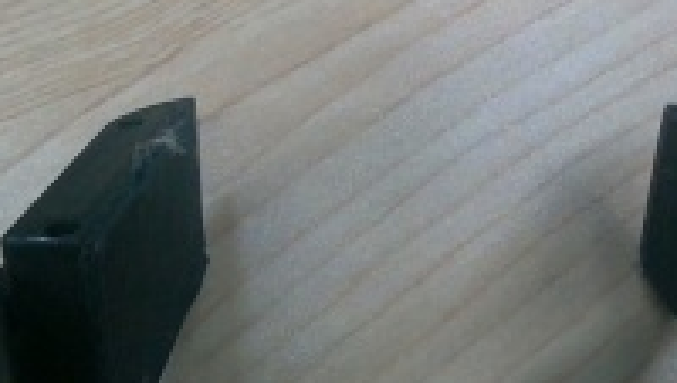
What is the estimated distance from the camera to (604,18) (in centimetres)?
12.2

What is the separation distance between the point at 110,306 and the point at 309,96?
5.7 centimetres

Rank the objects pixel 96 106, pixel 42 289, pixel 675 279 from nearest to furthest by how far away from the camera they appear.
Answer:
pixel 42 289 → pixel 675 279 → pixel 96 106

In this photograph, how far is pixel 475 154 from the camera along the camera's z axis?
0.366ft

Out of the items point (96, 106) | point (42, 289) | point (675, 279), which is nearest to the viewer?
point (42, 289)

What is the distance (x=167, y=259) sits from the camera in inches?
3.18

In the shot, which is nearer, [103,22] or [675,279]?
[675,279]

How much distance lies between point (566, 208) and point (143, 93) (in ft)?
0.223

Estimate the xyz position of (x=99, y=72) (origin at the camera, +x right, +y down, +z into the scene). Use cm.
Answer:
(-3.9, -1.9, 11.9)

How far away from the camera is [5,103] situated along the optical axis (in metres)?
0.117

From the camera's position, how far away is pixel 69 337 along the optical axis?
6.7cm

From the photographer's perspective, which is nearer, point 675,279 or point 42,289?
point 42,289

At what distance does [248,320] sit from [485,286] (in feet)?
0.108

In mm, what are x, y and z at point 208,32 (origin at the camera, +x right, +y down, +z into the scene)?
(-22, -27, 122)

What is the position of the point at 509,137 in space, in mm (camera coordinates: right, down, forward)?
(27, -8, 113)

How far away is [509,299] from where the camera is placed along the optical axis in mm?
103

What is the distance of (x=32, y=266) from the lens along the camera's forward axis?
0.212ft

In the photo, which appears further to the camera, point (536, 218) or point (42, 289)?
point (536, 218)

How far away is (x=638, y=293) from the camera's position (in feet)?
0.336

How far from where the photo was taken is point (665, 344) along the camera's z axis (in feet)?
0.326

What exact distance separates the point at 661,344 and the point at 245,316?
0.056m

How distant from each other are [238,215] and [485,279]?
0.037 metres

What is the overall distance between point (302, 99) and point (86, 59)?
0.037m
